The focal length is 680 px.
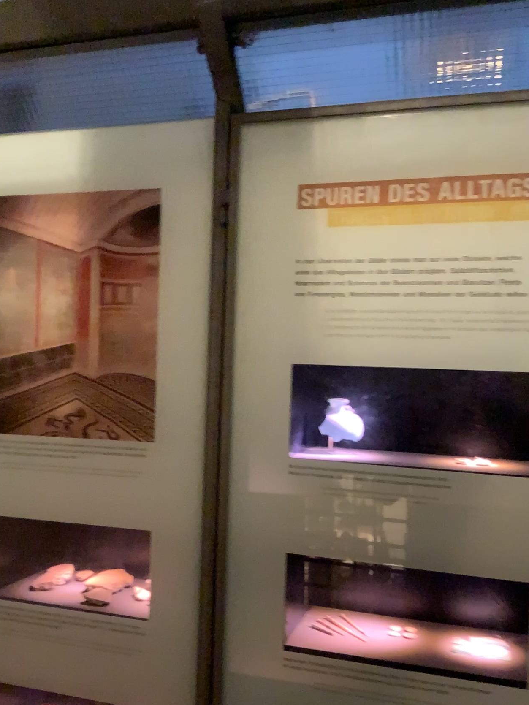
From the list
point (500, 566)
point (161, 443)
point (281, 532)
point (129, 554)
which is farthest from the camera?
point (129, 554)

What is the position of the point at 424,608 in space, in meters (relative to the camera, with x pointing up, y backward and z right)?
(-0.46, -1.23, 0.29)

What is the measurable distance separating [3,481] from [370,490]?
0.68 metres

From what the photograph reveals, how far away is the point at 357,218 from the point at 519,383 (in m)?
0.35

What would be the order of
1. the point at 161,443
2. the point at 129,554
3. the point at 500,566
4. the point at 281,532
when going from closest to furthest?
the point at 500,566 → the point at 281,532 → the point at 161,443 → the point at 129,554

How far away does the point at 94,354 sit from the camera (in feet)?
3.94

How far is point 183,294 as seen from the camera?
45.3 inches

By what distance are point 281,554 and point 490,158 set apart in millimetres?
690

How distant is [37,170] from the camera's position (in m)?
1.25

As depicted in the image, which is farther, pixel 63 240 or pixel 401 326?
pixel 63 240

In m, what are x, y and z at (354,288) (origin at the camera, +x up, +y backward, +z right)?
(0.10, -1.06, 0.14)

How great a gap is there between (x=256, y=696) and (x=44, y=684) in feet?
1.33

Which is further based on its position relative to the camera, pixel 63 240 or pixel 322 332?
pixel 63 240

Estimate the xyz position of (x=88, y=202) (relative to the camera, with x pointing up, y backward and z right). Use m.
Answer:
(0.27, -1.21, -0.32)

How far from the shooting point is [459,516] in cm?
101

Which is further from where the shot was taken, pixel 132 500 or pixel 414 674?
pixel 132 500

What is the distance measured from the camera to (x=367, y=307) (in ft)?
3.45

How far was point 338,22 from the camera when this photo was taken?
3.28ft

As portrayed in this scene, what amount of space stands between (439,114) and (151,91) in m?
0.48

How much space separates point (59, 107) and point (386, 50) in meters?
0.58

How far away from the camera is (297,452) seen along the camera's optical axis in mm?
1092

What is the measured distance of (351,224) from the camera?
1.06 m

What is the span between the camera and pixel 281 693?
108 cm
